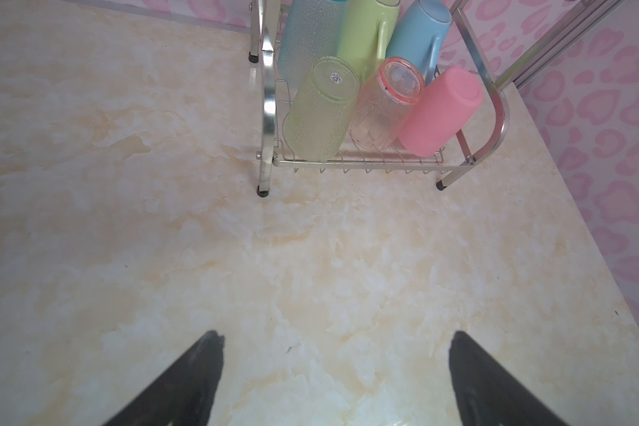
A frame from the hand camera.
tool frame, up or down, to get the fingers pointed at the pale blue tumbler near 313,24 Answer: up
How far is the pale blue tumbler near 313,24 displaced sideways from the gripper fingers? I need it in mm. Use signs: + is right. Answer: -19
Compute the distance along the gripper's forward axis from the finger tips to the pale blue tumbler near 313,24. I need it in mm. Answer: 287
